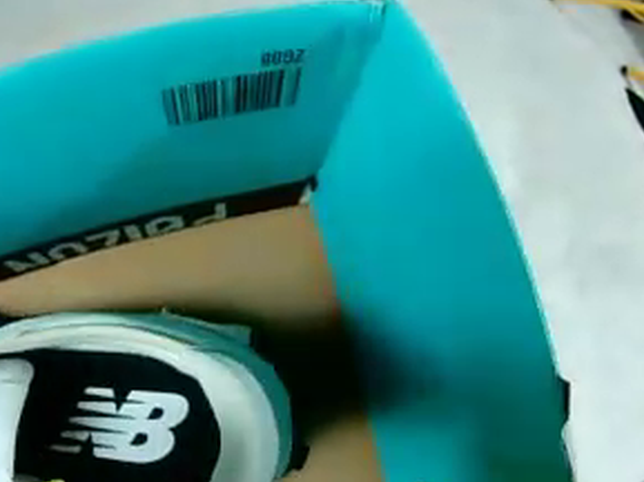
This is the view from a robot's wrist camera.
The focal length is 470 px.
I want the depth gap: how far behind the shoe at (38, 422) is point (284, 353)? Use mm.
Something like 68 mm.
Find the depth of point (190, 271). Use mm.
Approximately 231 mm.
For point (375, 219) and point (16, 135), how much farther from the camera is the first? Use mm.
Point (375, 219) sits 55 mm further back.
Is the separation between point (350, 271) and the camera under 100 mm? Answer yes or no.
No.
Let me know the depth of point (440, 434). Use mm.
About 149 mm.
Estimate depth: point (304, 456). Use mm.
Around 208 mm.
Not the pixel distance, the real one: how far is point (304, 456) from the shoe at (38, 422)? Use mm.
My estimate is 124 mm.
